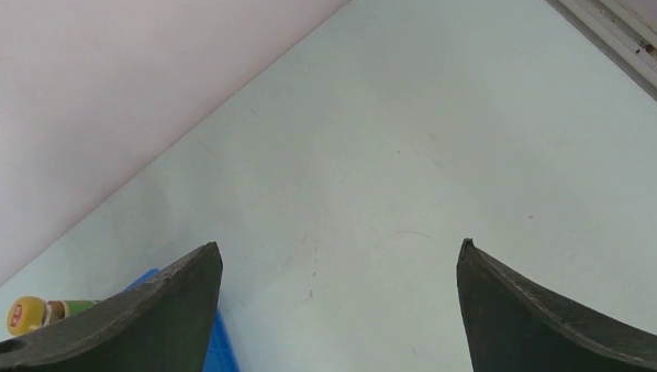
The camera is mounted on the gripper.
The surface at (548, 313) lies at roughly 4 in from the camera.
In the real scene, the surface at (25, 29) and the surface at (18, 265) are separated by 17 in, point to point.
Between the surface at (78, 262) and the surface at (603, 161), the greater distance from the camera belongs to the surface at (78, 262).
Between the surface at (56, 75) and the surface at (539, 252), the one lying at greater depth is the surface at (56, 75).
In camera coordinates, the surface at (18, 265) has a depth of 30 in.
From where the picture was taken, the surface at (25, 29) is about 19 in away.
